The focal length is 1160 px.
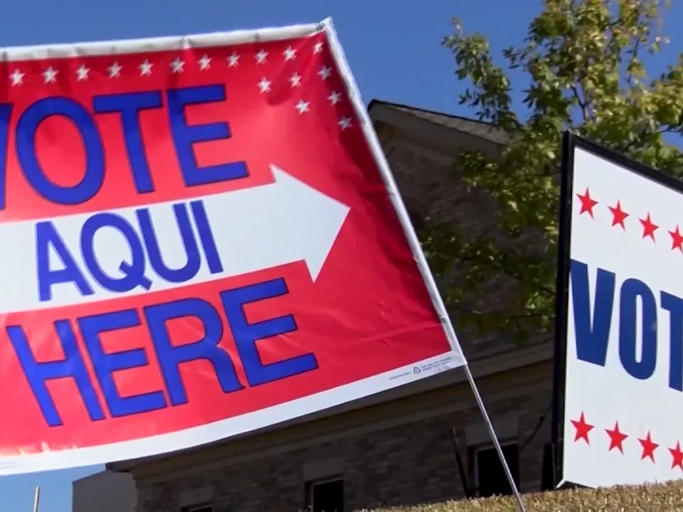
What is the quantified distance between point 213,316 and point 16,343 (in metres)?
0.75

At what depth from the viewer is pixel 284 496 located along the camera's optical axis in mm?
17576

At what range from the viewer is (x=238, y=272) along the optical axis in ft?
15.0

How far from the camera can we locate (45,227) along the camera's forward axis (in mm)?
4336

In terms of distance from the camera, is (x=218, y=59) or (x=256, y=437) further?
(x=256, y=437)

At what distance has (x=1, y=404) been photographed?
4.08 metres

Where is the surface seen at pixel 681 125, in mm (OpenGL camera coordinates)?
(3620, 1392, -12474)

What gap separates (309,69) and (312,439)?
13176mm

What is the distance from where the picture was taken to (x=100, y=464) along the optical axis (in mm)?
4202

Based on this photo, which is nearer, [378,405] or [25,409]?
[25,409]

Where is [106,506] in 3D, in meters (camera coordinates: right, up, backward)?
(-4.57, -4.87, -22.39)

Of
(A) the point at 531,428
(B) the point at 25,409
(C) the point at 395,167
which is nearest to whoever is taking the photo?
(B) the point at 25,409

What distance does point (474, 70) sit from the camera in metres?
13.0

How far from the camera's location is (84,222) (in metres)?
4.39

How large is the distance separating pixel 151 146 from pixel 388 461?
12.4 m

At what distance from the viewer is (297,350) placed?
4.57 meters

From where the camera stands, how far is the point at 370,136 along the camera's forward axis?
16.0 feet

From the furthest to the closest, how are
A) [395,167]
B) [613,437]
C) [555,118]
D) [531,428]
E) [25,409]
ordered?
[395,167] > [531,428] > [555,118] > [613,437] > [25,409]

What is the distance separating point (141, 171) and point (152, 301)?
521 millimetres

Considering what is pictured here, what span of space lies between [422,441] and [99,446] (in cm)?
1219

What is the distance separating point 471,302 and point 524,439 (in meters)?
1.95

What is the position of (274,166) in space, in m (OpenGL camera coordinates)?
(-0.27, 0.37, -4.77)
